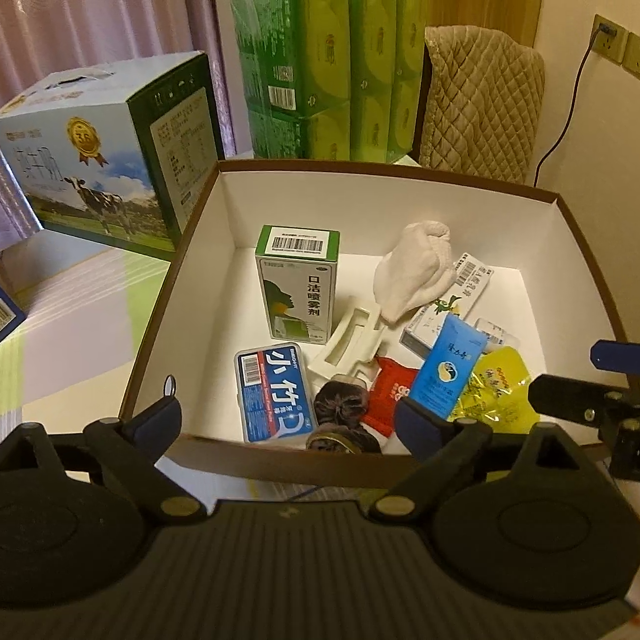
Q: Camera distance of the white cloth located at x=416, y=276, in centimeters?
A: 30.3 cm
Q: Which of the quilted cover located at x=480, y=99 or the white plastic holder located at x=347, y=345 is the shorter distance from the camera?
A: The white plastic holder
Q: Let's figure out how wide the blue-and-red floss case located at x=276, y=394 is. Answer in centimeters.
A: 5.4 cm
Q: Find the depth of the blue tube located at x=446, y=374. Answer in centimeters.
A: 28.1 cm
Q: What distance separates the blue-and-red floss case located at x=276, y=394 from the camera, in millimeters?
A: 274 mm
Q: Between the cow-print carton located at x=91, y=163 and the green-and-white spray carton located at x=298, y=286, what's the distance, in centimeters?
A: 24.4 cm
